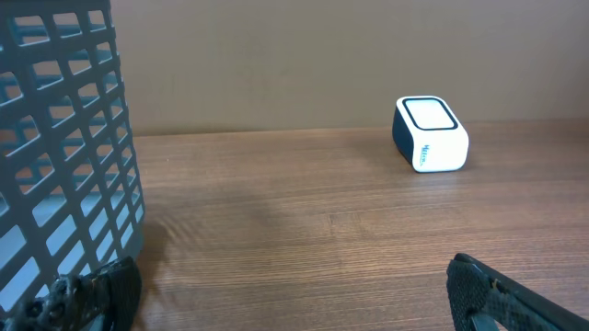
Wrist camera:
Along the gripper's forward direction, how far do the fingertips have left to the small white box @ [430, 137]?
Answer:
Around 35.3 cm forward.
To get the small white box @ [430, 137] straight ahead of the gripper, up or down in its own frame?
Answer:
The gripper should go down.
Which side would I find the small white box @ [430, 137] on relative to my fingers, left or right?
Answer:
Right, no doubt.
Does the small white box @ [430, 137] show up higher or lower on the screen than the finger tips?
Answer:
The small white box @ [430, 137] is higher in the shot.
